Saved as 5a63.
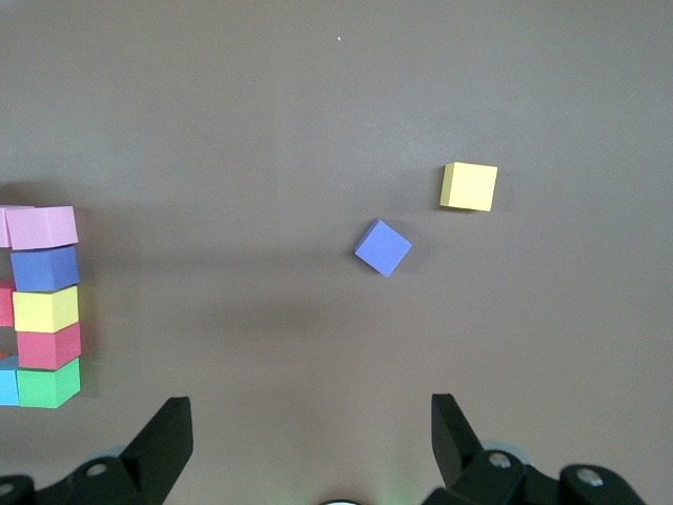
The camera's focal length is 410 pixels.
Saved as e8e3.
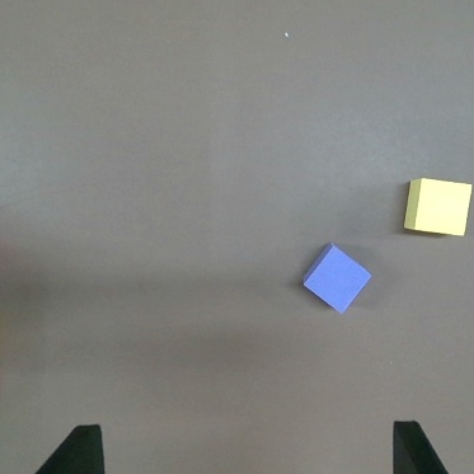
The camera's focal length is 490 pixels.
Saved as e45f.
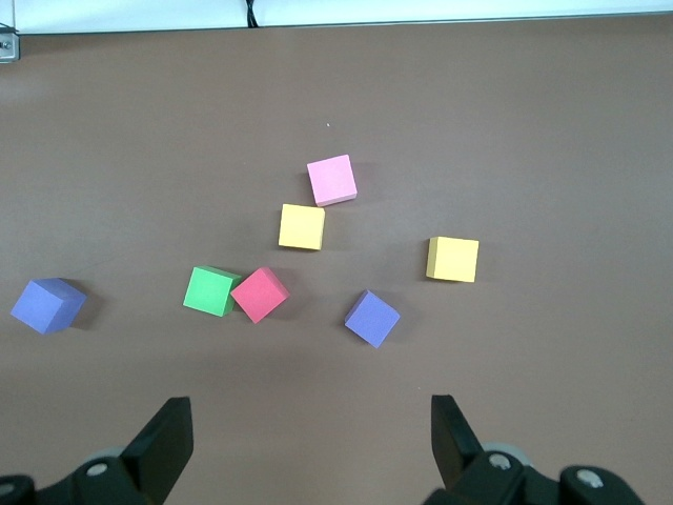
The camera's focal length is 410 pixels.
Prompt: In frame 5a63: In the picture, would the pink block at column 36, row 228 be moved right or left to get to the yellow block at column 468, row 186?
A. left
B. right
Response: B. right

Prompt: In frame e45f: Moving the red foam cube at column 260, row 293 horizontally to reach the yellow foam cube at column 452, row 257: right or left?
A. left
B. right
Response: B. right

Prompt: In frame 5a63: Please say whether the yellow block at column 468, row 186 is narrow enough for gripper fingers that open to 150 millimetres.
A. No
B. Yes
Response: B. Yes

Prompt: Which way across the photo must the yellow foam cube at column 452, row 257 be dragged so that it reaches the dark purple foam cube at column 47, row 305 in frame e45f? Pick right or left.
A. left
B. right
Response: A. left

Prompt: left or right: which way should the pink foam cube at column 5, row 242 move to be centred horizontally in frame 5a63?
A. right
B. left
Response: A. right

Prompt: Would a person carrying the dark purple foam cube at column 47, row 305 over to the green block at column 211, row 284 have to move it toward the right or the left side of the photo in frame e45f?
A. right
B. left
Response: A. right

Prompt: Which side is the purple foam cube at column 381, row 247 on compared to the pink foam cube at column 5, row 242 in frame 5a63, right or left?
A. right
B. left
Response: A. right

